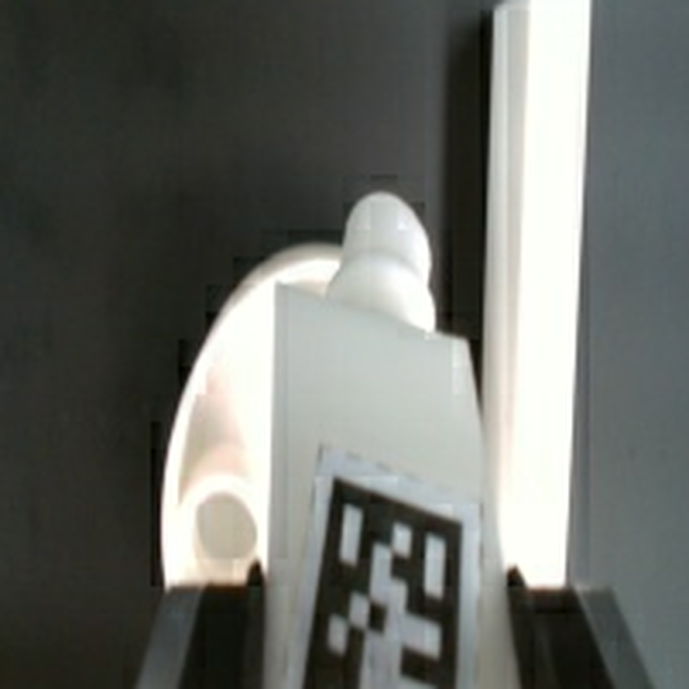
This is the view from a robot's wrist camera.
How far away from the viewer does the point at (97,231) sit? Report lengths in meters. 0.188 metres.
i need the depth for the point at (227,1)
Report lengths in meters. 0.186 metres.
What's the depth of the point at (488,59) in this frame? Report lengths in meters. 0.200 metres.
